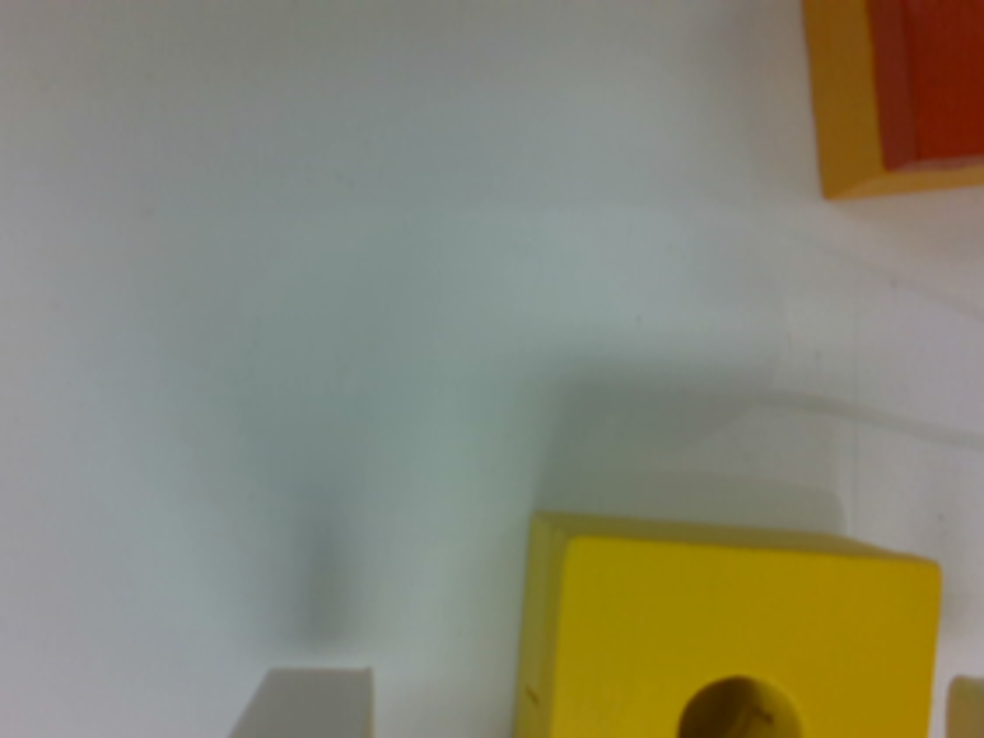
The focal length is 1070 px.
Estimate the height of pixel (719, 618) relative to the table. 0.028 m
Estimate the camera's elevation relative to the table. 0.165 m
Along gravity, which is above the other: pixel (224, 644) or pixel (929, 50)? pixel (929, 50)
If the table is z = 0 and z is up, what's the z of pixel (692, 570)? 0.028 m
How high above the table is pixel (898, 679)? 0.028 m
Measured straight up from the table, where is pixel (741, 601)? 0.028 m
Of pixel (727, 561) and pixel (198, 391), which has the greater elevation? pixel (727, 561)
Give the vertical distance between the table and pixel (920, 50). 0.027 m
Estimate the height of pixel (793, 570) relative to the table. 0.028 m
